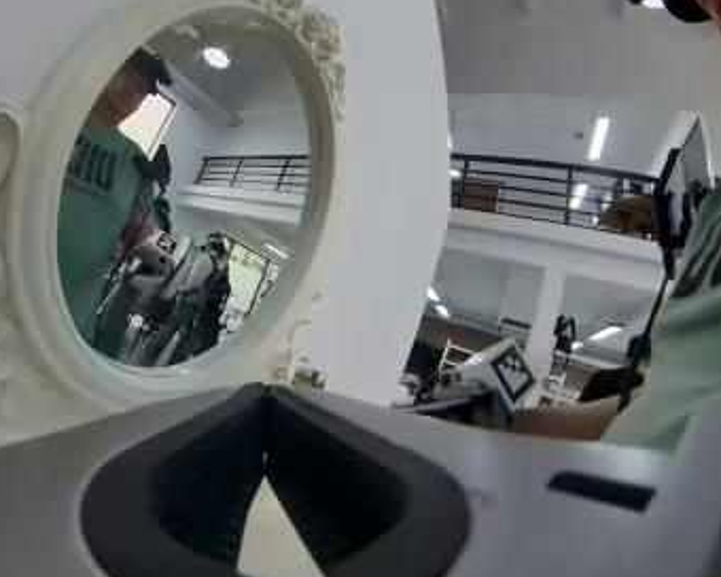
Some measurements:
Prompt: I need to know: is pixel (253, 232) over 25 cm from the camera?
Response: Yes

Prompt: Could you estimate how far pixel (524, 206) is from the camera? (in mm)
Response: Approx. 3652 mm

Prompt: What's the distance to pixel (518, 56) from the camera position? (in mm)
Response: Approx. 3887 mm

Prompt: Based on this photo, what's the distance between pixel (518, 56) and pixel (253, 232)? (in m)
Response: Approx. 5.229 m

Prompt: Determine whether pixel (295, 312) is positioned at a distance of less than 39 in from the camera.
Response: Yes

